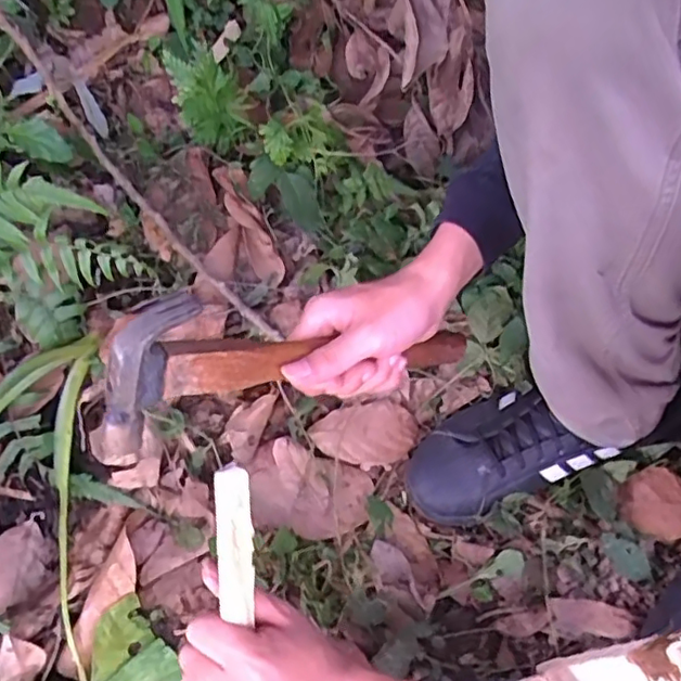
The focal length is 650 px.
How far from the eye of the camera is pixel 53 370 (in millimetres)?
580

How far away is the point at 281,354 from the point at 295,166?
310 millimetres

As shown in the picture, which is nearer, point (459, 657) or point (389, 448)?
point (459, 657)

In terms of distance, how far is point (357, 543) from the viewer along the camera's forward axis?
0.551m

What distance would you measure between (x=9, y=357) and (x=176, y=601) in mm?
268

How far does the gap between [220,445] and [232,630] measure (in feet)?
0.703

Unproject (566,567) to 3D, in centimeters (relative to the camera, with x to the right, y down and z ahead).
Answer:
(19.1, 19.2, 54.8)

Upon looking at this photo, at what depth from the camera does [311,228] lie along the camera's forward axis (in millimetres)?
669

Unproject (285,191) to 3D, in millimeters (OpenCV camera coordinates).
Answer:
(-54, -148, 644)

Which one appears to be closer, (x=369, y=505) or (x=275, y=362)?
(x=275, y=362)

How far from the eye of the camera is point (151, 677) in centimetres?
51.9

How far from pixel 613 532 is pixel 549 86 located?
0.430 m

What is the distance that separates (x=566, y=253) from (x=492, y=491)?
271mm

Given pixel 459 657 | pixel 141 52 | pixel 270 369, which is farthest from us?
pixel 141 52

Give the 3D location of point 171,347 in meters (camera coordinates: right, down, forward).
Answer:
(-0.095, 0.004, 0.367)

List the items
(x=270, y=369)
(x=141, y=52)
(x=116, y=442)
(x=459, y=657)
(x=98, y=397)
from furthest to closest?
(x=141, y=52) → (x=98, y=397) → (x=459, y=657) → (x=270, y=369) → (x=116, y=442)

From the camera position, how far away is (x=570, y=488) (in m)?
0.580

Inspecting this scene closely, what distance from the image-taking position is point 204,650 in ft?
1.345

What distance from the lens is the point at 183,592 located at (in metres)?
0.554

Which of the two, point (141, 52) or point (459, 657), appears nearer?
point (459, 657)

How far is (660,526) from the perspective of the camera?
56.0 centimetres

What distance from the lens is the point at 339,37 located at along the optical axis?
68.5cm

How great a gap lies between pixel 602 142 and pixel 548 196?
0.039 m
